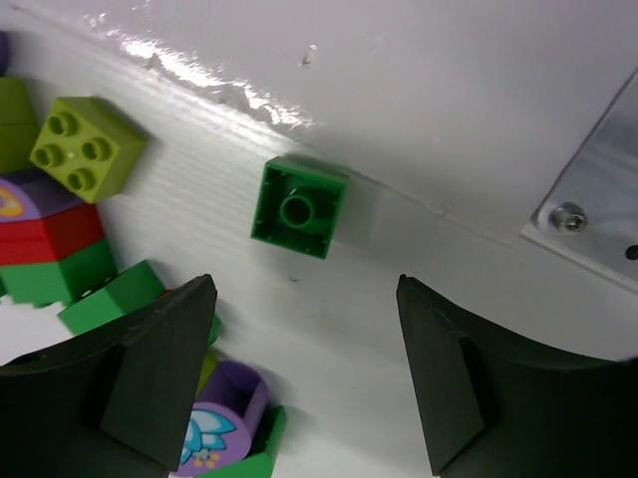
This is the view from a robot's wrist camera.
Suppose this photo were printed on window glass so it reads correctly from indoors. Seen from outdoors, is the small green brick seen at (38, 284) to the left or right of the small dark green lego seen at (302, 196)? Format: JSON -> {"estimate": "right"}
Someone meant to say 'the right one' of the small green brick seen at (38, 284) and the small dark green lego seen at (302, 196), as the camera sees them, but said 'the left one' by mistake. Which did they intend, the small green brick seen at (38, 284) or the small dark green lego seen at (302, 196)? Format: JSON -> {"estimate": "the small dark green lego"}
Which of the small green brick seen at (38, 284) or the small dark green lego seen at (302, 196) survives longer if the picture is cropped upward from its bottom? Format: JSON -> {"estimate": "the small dark green lego"}
